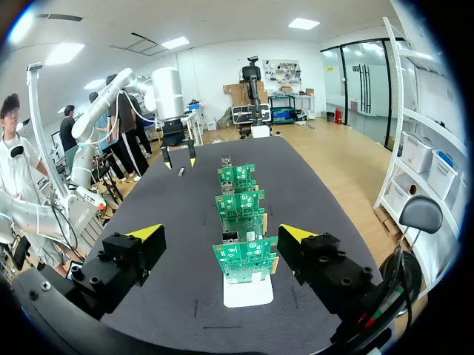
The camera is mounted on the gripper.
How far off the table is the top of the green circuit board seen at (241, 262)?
Around 5.5 inches

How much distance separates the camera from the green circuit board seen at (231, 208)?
Around 8.3 inches

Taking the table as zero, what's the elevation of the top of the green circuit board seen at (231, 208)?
Around 5.5 inches

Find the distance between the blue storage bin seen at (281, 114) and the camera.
Around 138.8 inches

